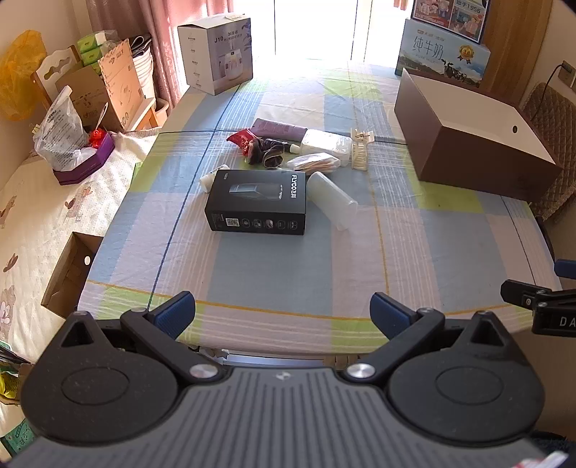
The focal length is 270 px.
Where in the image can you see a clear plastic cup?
(333, 203)

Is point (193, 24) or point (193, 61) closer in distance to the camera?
point (193, 24)

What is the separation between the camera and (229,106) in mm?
560

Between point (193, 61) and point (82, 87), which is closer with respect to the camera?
point (193, 61)

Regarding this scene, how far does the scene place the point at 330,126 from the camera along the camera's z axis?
0.51 meters

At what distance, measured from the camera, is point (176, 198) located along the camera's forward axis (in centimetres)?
40.0

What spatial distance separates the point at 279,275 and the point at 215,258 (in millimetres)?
85

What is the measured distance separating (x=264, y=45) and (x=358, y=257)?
69.90 inches

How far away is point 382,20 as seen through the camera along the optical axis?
131.4cm

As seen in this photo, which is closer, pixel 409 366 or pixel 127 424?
pixel 127 424

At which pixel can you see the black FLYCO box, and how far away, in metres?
(257, 202), 0.335 metres

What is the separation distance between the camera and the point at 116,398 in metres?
0.04

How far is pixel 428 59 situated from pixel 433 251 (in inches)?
25.29

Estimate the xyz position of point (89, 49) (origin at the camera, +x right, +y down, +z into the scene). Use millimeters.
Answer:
(-1012, -943, 888)

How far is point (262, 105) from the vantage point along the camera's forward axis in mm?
561

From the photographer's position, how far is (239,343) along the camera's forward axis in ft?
0.90

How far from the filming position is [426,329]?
0.262 feet

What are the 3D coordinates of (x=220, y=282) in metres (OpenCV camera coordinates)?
(-0.076, 0.064, 0.318)

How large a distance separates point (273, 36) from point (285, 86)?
4.206ft
